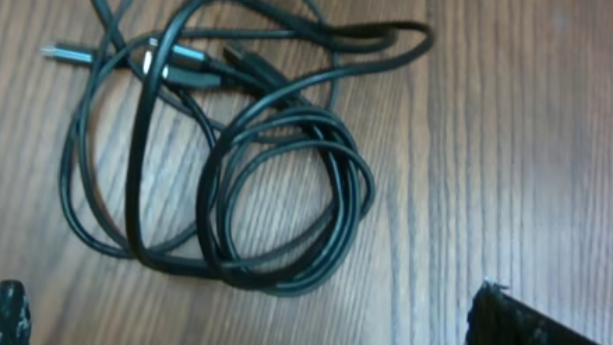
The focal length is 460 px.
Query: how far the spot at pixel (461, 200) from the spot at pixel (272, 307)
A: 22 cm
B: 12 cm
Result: B: 12 cm
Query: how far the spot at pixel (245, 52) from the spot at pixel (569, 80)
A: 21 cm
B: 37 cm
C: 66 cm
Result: A: 21 cm
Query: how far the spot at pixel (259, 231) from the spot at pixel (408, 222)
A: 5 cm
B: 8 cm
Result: B: 8 cm
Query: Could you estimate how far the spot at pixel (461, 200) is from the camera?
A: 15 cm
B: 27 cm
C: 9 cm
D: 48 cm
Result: B: 27 cm
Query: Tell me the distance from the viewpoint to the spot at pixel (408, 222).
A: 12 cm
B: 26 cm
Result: B: 26 cm
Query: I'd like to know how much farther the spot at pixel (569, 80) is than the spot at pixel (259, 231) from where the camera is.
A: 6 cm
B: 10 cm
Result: A: 6 cm
